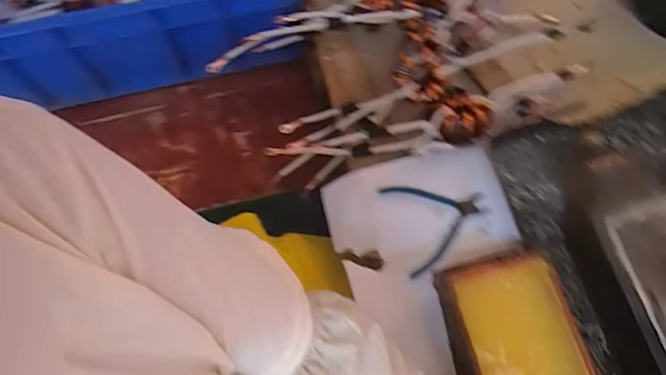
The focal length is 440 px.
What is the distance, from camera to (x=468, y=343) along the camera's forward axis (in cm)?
49.5

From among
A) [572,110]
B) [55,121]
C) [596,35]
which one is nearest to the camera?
[55,121]

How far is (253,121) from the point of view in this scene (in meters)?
0.79

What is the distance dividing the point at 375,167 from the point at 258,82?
1.073ft

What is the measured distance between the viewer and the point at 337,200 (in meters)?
0.62

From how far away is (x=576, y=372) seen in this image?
0.48 meters

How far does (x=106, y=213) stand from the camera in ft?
0.63

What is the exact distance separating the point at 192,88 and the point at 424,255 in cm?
51.9

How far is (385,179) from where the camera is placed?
2.015ft

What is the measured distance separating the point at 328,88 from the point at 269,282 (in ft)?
1.58

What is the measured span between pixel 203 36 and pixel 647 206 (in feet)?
2.21

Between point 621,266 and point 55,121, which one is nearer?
point 55,121

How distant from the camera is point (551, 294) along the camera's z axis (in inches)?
19.51

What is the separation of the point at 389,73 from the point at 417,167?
15.6cm

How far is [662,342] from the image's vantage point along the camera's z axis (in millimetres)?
471

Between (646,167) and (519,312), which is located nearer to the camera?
(519,312)

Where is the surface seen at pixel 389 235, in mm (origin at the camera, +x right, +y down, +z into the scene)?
(76, 64, 592)

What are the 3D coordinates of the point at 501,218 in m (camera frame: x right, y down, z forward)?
(0.233, 0.043, 0.605)

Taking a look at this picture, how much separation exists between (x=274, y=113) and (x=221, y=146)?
0.11 m

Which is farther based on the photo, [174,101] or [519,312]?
[174,101]

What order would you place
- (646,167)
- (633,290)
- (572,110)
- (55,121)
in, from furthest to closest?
(572,110) > (646,167) > (633,290) > (55,121)

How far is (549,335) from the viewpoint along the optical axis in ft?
1.61

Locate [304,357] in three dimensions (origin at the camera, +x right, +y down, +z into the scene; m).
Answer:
(-0.019, 0.117, 0.304)
